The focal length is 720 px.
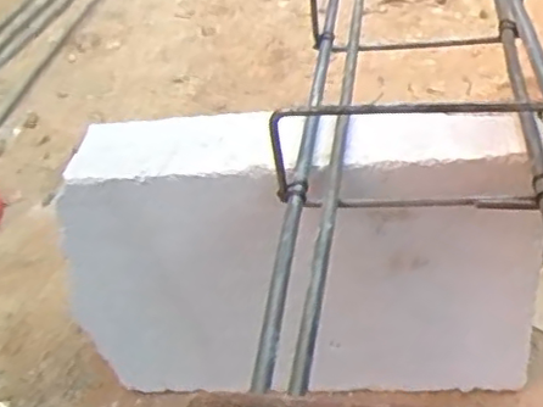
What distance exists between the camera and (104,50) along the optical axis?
112.6 centimetres

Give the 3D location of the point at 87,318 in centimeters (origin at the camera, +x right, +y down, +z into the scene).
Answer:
(-13.3, 8.3, 51.4)

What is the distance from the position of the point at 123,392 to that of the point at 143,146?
0.215 metres

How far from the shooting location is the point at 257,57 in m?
1.045

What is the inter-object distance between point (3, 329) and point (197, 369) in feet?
0.705

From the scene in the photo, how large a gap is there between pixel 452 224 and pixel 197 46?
741 millimetres

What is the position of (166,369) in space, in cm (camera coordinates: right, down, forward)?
(-8.0, 12.6, 54.2)

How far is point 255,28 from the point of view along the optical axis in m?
1.156

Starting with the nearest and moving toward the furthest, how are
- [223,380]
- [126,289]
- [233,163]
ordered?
[233,163]
[126,289]
[223,380]

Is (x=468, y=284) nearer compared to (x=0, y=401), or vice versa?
(x=468, y=284)

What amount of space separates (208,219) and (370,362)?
0.164m

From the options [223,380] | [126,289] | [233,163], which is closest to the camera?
[233,163]

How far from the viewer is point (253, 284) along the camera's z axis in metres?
0.489

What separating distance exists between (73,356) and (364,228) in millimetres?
306

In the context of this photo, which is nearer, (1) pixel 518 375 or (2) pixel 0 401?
(1) pixel 518 375

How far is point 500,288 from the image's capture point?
0.471 metres

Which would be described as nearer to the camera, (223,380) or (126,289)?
(126,289)

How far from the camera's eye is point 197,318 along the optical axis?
1.670ft

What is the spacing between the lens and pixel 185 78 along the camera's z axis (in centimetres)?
102.9

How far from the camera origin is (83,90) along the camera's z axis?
41.16 inches

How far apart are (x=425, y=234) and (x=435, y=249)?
0.048ft

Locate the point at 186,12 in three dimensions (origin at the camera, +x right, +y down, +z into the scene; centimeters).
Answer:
(-14.5, -32.6, 123.8)

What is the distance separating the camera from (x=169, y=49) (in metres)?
1.101
